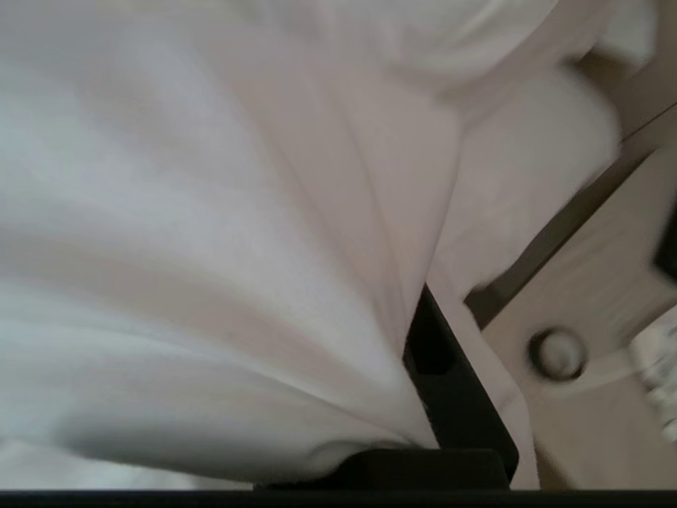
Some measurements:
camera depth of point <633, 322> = 0.54 metres
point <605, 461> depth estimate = 0.47 metres
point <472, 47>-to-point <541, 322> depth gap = 0.14 metres
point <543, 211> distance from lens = 0.50 metres
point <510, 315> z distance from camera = 0.51 metres
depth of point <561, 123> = 0.54 metres
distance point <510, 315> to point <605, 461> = 0.17 metres
